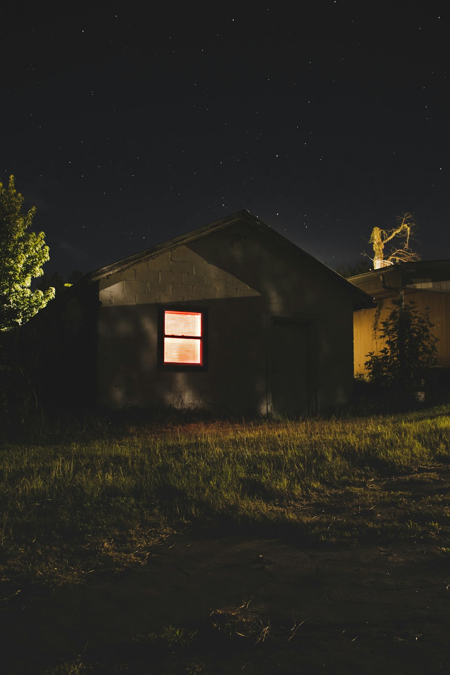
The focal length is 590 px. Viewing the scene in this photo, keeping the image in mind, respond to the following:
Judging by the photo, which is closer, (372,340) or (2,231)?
(372,340)

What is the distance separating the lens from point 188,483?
22.3 feet

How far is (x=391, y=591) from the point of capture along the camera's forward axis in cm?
394

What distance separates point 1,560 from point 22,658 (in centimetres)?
165

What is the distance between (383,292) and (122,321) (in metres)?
9.26

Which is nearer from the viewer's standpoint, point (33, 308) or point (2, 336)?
point (2, 336)

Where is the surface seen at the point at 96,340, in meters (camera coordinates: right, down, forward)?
(-2.89, 0.08, 13.23)

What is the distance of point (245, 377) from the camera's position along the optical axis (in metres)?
14.9

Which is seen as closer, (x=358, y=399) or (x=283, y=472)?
(x=283, y=472)

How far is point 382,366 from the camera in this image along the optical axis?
1741 centimetres

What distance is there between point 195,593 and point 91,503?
8.16ft

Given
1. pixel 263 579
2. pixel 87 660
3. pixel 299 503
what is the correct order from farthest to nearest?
pixel 299 503 > pixel 263 579 > pixel 87 660

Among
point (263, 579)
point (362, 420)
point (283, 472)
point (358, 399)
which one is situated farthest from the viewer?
point (358, 399)

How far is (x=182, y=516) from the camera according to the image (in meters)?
5.73

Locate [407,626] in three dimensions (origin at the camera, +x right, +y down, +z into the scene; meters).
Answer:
(1.05, 1.65, 3.38)

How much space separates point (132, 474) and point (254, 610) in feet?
13.2

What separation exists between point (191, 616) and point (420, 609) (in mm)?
1411

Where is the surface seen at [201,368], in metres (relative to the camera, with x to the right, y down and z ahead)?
(-0.57, 0.76, 14.30)

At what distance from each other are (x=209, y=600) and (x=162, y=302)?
1055 centimetres

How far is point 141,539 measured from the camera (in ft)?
16.8

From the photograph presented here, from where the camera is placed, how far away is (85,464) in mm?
8211

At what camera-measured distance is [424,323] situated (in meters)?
17.5

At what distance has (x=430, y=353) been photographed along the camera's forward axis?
1673 centimetres
